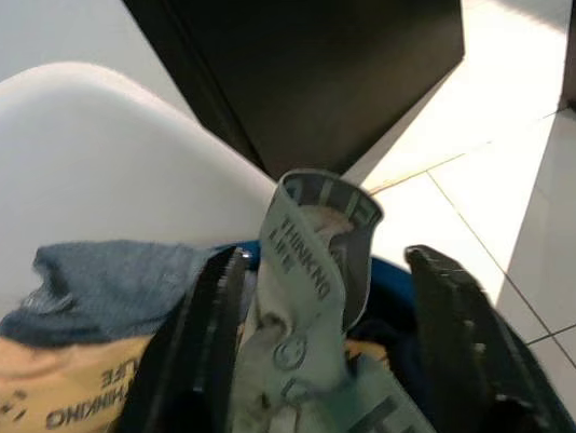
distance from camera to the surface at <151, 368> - 3 inches
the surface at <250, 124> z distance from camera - 35 inches
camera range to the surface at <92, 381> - 8 inches
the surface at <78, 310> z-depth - 9 inches
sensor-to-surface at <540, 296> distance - 34 inches
